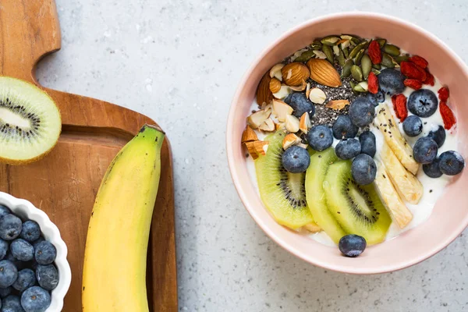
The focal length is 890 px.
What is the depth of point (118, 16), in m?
0.510
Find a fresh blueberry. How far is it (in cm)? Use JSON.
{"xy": [300, 104], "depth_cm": 47.1}
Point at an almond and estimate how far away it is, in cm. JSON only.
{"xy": [324, 72], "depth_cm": 47.5}
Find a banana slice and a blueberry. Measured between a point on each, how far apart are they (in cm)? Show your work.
Banana slice: at (395, 138), depth: about 46.4 cm
Blueberry: at (423, 103), depth: about 46.4 cm
Offset across the image: about 2.3 cm
Depth offset = 46.4 - 46.4 = 0.0 cm
Straight-line distance = sqrt(offset across the image^2 + depth offset^2) = sqrt(2.3^2 + 0.0^2) = 2.3 cm
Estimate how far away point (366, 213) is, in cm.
47.3
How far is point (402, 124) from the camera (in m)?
0.467
